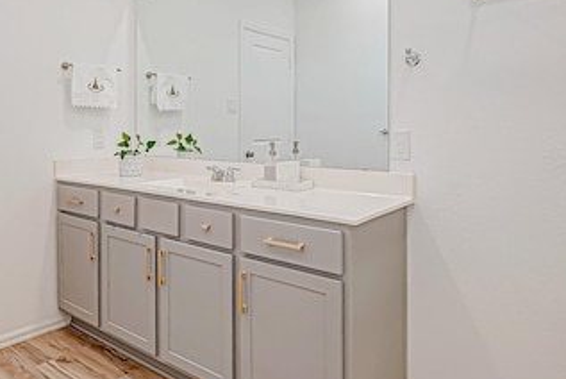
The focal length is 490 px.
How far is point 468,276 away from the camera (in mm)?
1923

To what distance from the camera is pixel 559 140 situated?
1.71 metres

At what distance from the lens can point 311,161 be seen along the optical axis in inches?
89.5

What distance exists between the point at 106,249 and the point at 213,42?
1.24 m

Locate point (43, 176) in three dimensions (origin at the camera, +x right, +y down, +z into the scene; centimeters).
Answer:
(-131, -7, 252)

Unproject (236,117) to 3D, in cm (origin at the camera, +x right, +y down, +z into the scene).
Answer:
(-26, -39, 254)

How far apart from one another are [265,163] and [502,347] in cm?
118

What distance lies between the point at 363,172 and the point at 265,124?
577 millimetres

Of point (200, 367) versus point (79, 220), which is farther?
point (79, 220)

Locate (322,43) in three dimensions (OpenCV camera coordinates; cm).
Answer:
(17, -67, 220)

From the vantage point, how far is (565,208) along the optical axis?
1.73 meters

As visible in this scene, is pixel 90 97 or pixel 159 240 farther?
pixel 90 97

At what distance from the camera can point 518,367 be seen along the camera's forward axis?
1873 millimetres

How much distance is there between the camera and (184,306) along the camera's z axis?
6.72 ft

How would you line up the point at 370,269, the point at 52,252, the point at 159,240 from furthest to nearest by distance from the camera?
the point at 52,252
the point at 159,240
the point at 370,269

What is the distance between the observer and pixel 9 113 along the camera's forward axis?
91.0 inches

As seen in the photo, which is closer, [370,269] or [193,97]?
[370,269]

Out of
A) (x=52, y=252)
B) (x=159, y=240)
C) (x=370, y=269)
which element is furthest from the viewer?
(x=52, y=252)

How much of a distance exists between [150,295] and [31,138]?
108 centimetres

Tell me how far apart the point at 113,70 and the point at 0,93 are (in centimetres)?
68

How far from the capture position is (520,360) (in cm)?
187

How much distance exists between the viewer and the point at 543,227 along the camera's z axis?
5.83 ft

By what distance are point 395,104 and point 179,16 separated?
143 cm
